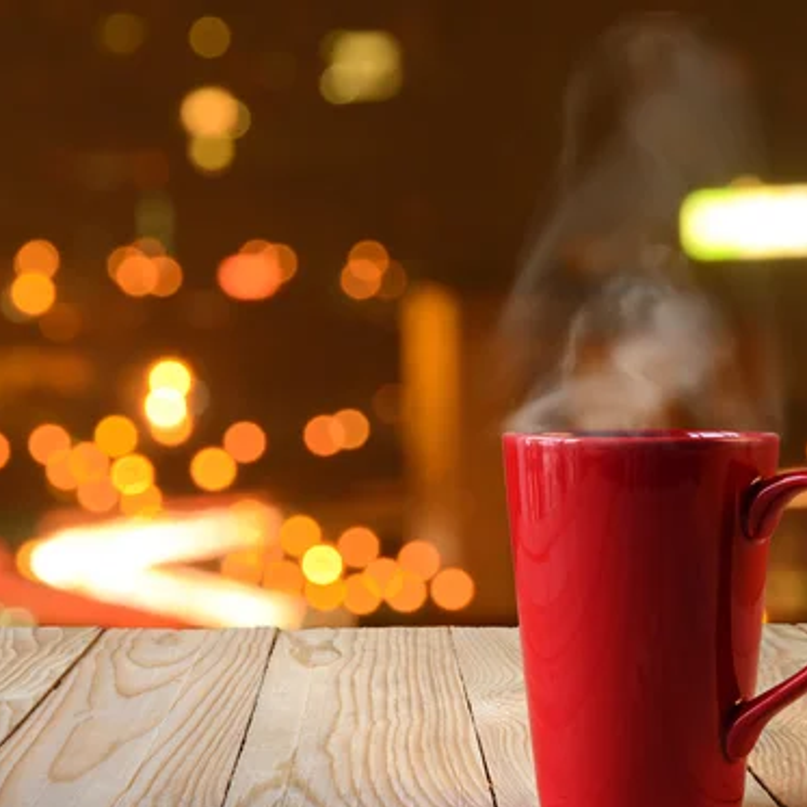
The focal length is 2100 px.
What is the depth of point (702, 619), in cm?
67.2
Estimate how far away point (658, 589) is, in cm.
66.9
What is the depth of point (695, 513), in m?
0.668
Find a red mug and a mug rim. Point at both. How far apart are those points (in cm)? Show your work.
Red mug: at (660, 617), depth ≈ 67.0 cm
Mug rim: at (641, 438), depth ≈ 68.2 cm
Difference across the image ≈ 5.7 cm
Depth difference = 68.2 − 67.0 = 1.2 cm
Total distance = √(difference across the image² + depth difference²) = √(5.7² + 1.2²) = 5.8 cm
